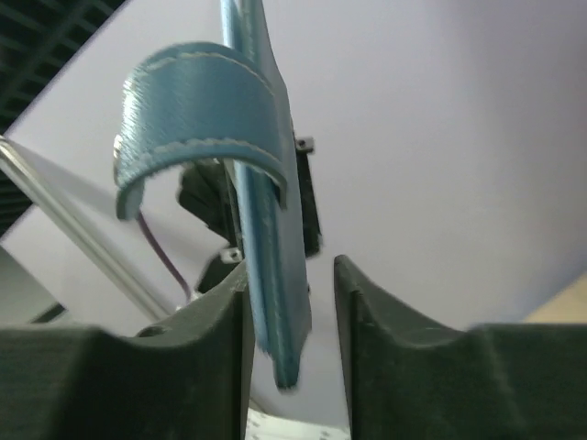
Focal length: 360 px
hey which is further back, pixel (235,296) or pixel (134,60)
[A] pixel (235,296) [B] pixel (134,60)
B
From pixel (235,296), how far is pixel (17,289)?
[A] 0.72 m [B] 3.20 m [C] 1.52 m
B
Report the depth value at pixel (159,47).
[A] 0.37 m [B] 0.62 m [C] 1.03 m
B
Pixel (159,47) and pixel (313,298): distance?
[A] 0.54 m [B] 0.25 m
A
What's the 3D distance pixel (564,318) to pixel (298,42)?
[A] 0.65 m [B] 0.92 m
A
